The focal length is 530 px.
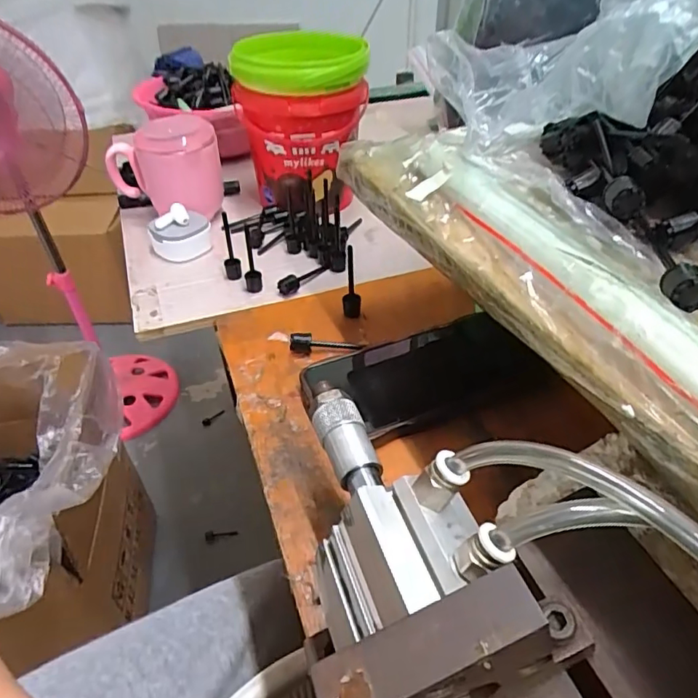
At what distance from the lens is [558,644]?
0.185 meters

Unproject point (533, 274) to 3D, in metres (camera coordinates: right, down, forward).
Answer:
(0.079, -0.032, 0.227)

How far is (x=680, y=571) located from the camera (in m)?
0.222

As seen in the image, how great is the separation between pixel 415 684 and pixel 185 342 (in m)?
1.349

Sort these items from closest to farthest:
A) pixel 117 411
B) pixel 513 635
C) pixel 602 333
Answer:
pixel 513 635, pixel 602 333, pixel 117 411

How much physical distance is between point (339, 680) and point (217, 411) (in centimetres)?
120.9

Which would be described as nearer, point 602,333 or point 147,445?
point 602,333

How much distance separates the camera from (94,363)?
82.0 centimetres

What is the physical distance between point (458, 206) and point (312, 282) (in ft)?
0.733

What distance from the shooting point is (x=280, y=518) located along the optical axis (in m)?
0.297

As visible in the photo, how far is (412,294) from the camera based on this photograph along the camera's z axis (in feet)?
1.484

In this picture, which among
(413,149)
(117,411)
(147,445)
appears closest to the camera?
(413,149)

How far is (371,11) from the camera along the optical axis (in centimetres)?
134.4

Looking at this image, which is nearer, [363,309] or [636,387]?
[636,387]

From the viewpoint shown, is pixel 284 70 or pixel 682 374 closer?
pixel 682 374

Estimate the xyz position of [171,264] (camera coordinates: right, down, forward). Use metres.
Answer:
(-0.170, -0.081, 0.506)

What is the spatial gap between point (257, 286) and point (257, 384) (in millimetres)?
120

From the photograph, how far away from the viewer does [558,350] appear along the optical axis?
20.3 centimetres

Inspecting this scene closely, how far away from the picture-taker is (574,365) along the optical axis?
7.78 inches

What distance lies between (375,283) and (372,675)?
0.357 meters

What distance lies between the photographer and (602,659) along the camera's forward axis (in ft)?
0.643

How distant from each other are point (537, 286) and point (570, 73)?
115mm

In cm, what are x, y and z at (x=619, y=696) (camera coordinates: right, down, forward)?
(9.7, 12.4, 18.8)
